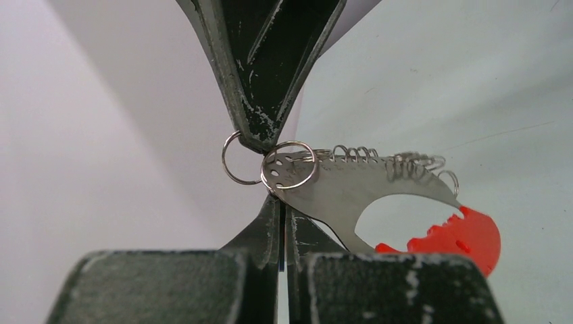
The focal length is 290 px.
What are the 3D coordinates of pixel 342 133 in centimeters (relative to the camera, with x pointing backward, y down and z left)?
(-64.8, -6.3, -12.1)

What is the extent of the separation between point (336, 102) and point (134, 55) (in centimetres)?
51.3

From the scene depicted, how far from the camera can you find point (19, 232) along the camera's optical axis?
54.8 cm

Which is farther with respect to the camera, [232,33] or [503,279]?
[503,279]

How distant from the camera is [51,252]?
561 mm

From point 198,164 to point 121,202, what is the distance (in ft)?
0.617

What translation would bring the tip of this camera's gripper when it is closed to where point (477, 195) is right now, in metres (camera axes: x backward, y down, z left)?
(-0.196, 0.021, -0.227)

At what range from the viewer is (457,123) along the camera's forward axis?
40.1 centimetres

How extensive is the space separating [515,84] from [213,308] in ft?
1.437

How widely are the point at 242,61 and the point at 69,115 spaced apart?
0.684 metres

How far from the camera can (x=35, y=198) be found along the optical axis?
56.8 cm

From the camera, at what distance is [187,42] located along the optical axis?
78.4 cm

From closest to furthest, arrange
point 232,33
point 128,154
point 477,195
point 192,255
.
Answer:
point 192,255 < point 232,33 < point 477,195 < point 128,154

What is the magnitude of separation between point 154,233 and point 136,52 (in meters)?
0.442

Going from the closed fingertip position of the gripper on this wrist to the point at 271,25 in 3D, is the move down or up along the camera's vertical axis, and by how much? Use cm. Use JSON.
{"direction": "up", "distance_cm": 7.7}

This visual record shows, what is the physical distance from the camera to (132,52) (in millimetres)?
710

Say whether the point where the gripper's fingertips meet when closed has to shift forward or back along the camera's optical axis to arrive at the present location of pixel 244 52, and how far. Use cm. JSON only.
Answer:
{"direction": "back", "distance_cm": 3.1}

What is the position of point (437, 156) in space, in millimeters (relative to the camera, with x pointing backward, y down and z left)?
(-412, -8, -212)

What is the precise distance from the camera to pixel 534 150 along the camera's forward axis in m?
0.307

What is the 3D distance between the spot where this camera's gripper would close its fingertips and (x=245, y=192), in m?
0.632

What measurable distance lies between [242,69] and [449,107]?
39.6 cm

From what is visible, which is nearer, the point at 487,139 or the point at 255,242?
the point at 255,242

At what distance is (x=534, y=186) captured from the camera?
0.974 feet

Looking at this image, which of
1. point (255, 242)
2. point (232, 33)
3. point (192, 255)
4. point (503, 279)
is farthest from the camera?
point (503, 279)

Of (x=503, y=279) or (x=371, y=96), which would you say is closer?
(x=503, y=279)

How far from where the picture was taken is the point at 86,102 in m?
0.643

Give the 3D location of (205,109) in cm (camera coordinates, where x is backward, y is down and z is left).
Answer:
(-76.7, -14.1, 22.0)
